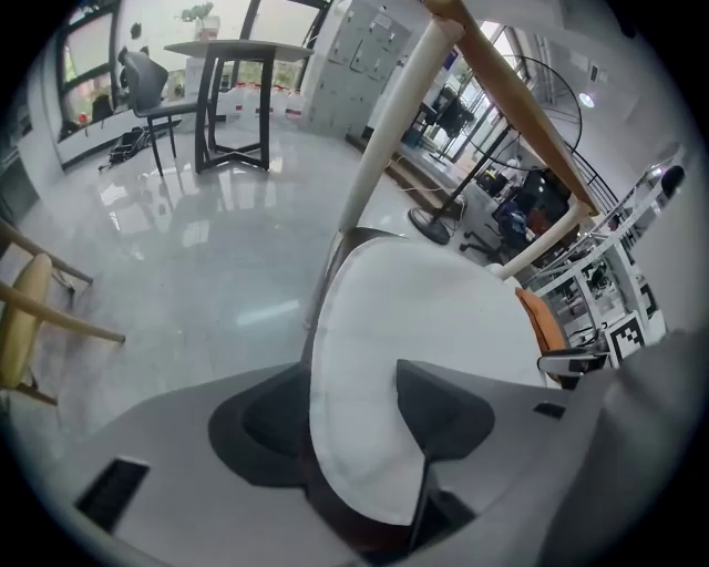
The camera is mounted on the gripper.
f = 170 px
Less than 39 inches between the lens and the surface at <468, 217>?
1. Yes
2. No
2.

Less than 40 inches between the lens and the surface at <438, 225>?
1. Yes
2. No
2.

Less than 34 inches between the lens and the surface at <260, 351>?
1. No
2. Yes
2.

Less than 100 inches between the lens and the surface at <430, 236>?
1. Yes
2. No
1.

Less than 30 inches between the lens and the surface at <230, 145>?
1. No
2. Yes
1.

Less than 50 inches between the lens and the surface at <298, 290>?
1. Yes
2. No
1.

